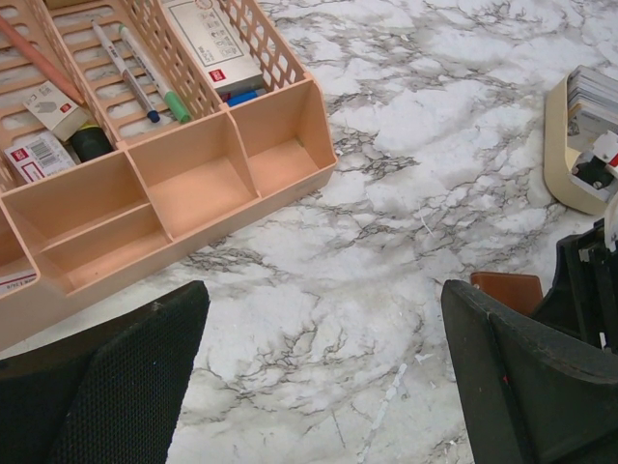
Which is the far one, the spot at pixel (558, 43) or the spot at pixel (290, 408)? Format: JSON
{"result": "spot at pixel (558, 43)"}

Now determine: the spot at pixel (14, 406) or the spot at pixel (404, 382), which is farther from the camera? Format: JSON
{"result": "spot at pixel (404, 382)"}

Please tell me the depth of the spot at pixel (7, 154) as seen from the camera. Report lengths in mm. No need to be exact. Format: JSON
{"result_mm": 363}

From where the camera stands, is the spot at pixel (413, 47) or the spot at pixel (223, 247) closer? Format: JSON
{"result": "spot at pixel (223, 247)"}

